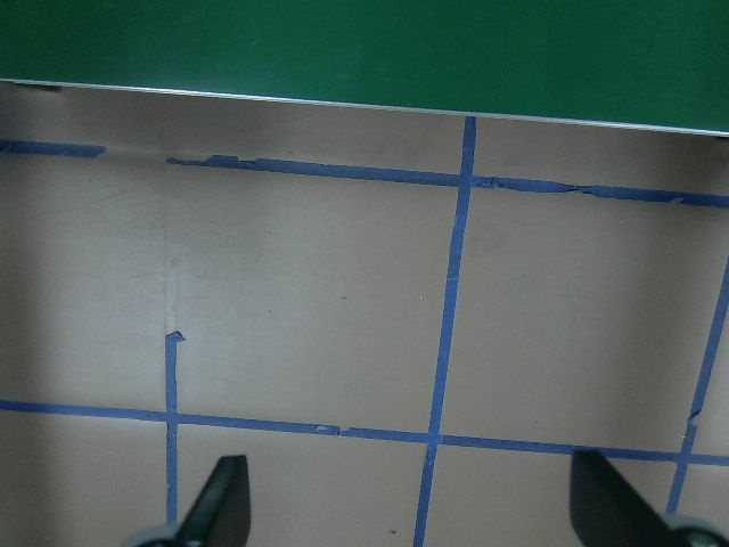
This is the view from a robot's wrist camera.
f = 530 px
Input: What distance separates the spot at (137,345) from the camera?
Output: 480 mm
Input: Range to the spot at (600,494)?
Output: 125 mm
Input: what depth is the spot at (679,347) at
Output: 473 mm
